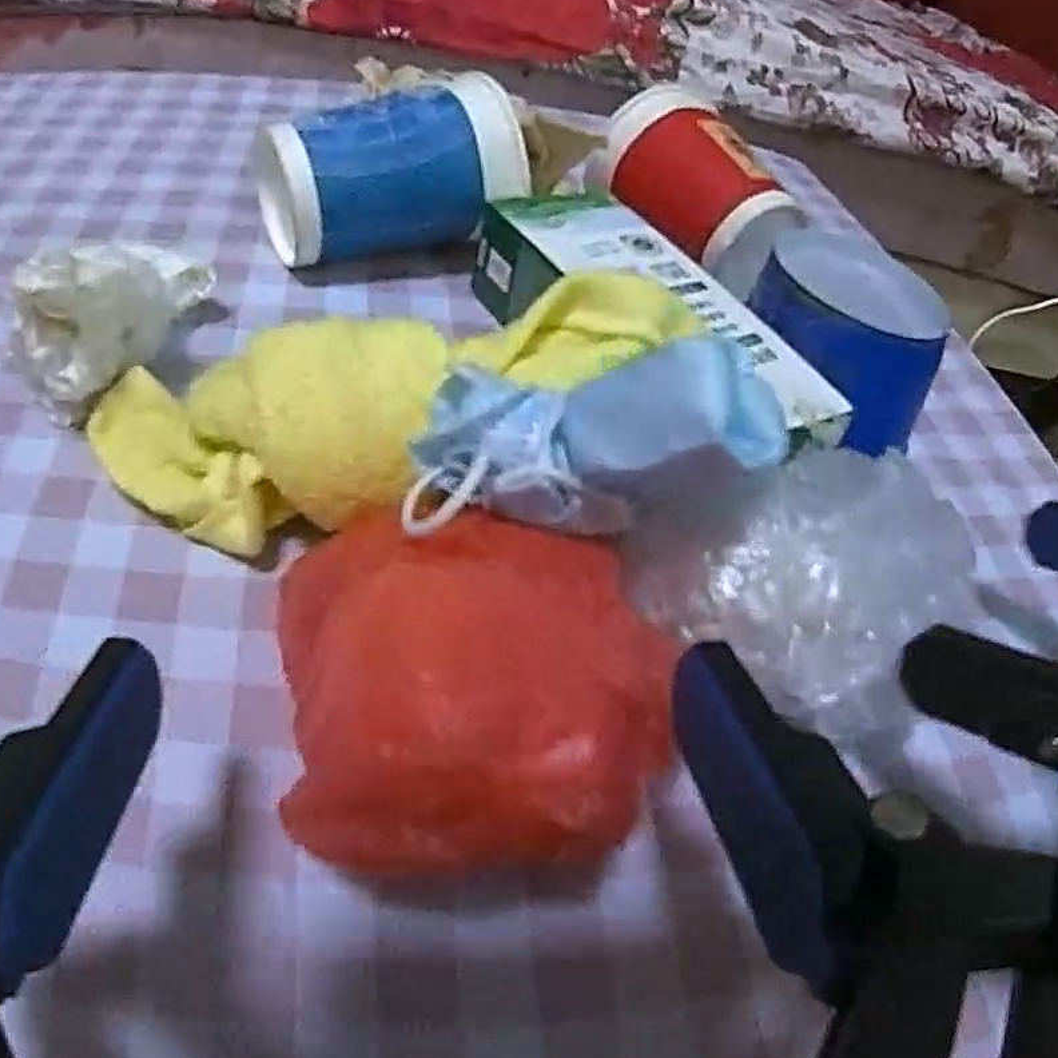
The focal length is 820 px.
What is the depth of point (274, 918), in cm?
13.1
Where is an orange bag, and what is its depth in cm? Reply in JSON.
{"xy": [481, 692], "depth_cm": 10.2}
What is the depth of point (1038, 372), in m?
0.684
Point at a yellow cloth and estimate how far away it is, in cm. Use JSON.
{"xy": [310, 421], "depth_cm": 17.5}
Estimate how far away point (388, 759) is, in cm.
9.8
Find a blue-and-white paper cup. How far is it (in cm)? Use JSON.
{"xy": [406, 167], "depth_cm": 27.0}
